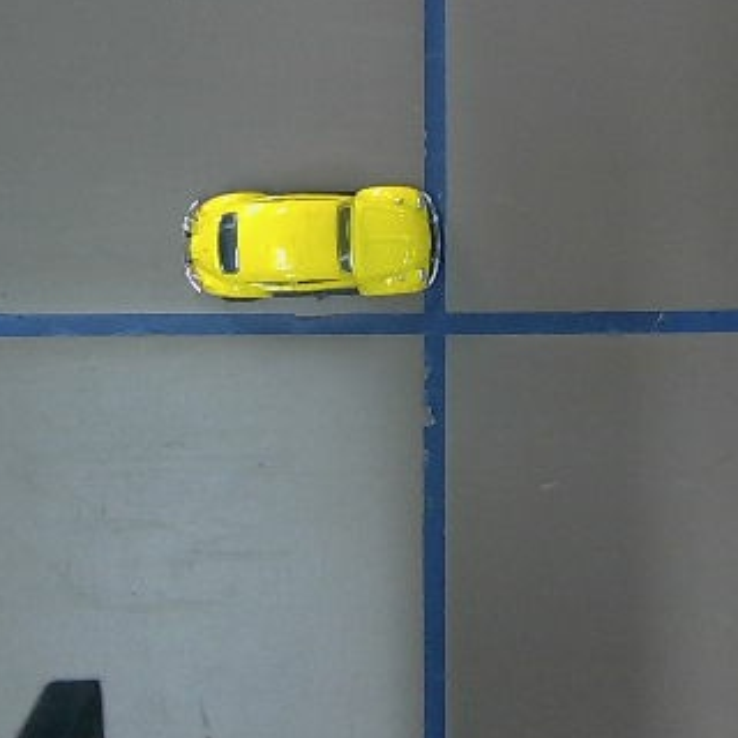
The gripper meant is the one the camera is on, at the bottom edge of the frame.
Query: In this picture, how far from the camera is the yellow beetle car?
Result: Approx. 45 centimetres.
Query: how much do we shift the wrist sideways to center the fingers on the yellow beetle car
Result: 5 centimetres to the left.
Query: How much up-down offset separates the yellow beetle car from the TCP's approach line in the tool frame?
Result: 6 centimetres up.
